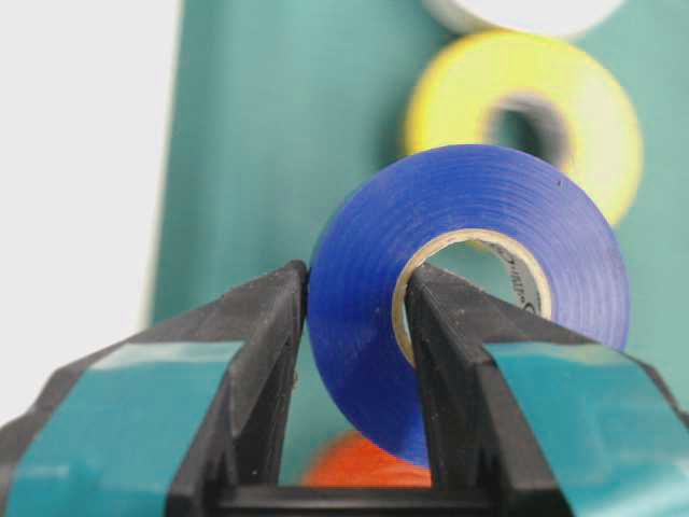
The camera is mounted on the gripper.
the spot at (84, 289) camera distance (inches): 9
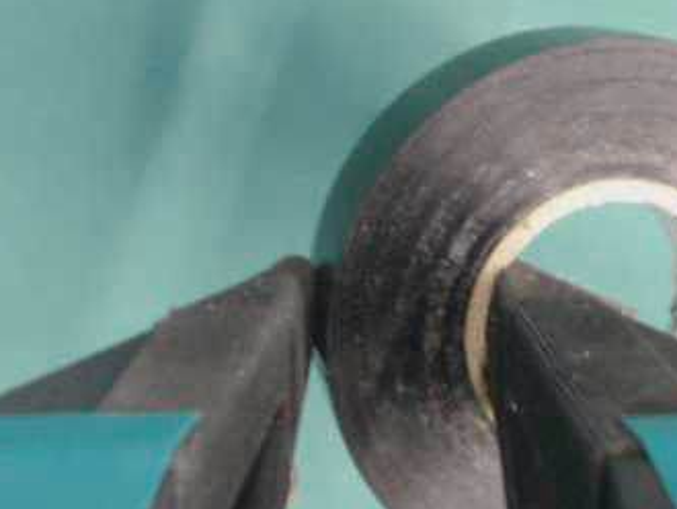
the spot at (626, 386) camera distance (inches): 4
